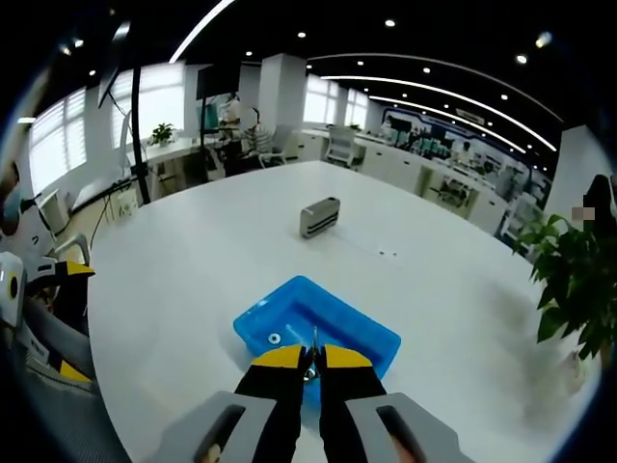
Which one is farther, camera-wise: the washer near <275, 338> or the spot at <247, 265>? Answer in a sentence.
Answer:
It's the spot at <247, 265>.
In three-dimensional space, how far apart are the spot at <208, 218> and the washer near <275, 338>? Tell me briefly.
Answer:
Just about 37.6 cm.
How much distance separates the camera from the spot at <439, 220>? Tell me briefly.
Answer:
Approximately 64.6 cm.
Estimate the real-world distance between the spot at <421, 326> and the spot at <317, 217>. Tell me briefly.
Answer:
~29.8 cm
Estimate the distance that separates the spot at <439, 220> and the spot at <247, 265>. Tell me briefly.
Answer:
About 67.0 cm, straight-line.
